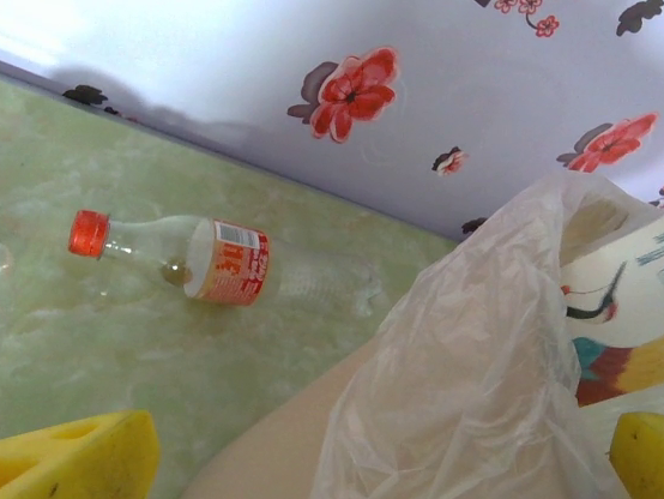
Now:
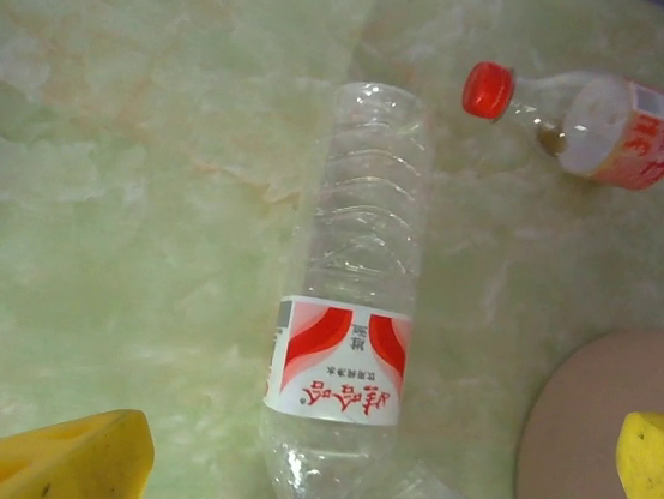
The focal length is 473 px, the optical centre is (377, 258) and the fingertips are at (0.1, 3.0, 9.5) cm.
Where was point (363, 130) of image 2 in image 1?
out of view
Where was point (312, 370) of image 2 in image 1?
out of view
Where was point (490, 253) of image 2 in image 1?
[112, 378]
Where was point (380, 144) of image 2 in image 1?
out of view
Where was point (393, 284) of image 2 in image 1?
out of view
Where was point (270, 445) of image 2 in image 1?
out of view
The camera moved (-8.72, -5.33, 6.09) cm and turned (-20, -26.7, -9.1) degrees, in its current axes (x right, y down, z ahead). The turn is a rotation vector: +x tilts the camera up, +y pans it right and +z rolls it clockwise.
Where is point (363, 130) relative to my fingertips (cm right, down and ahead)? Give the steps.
Match in image 1: out of view, so can't triangulate
Depth ≈ 22.7 cm
Right of the camera = (x − centre x) × depth ÷ focal length = (363 − 377) × 22.7 ÷ 473 = -0.7 cm
Down from the camera = (y − centre y) × depth ÷ focal length = (130 − 258) × 22.7 ÷ 473 = -6.1 cm
Offset = (right, down, depth) − fingertips = (-0.7, -6.1, 22.7) − (0.1, 3.0, 9.5) = (-0.8, -9.1, 13.2) cm
Is that point where the fingertips would close? no
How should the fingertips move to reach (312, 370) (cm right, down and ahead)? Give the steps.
Match in image 1: out of view, so can't triangulate
Depth ≈ 19.4 cm
Right of the camera = (x − centre x) × depth ÷ focal length = (312 − 377) × 19.4 ÷ 473 = -2.7 cm
Down from the camera = (y − centre y) × depth ÷ focal length = (370 − 258) × 19.4 ÷ 473 = 4.6 cm
Offset = (right, down, depth) − fingertips = (-2.7, 4.6, 19.4) − (0.1, 3.0, 9.5) = (-2.8, 1.6, 9.9) cm
Is that point where the fingertips would close? no
